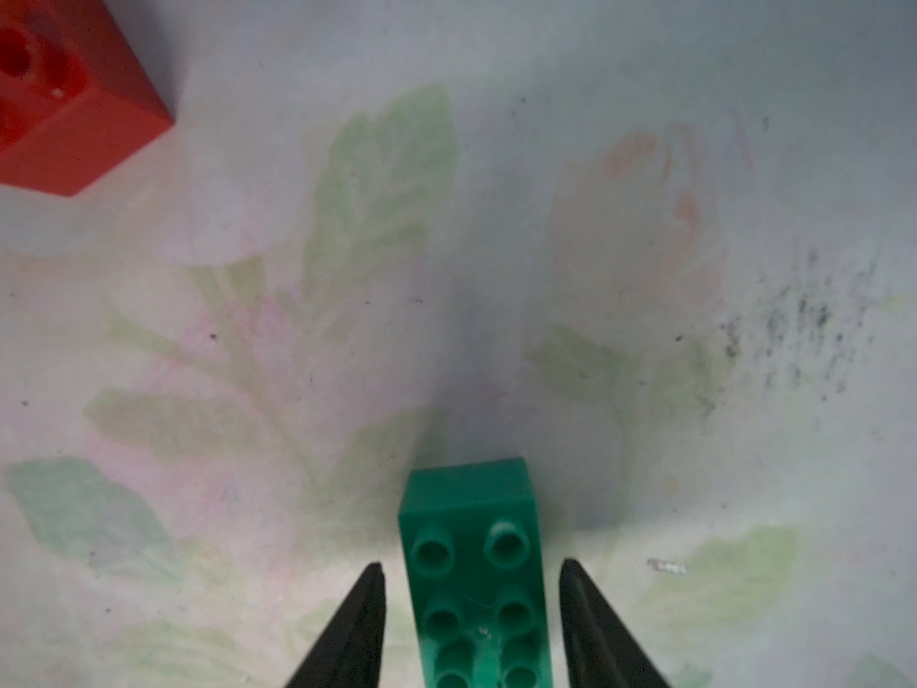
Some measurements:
Which way should the wrist shift in the image, right or left, to go from hovering above the red studded plastic brick near [28, 79] to hovering above the green brick near [467, 517]?
right
If this photo were rotated 180 degrees, which would then sit nearer the top edge, the green brick near [467, 517] or the red studded plastic brick near [28, 79]?
the green brick
Should I advise someone starting from the green brick near [467, 517] to search to the left in the image for the red studded plastic brick near [28, 79]?
yes
If each object's y is its pixel distance from the top edge of the image, which is nearer zero, the green brick near [467, 517] or the red studded plastic brick near [28, 79]?
the red studded plastic brick
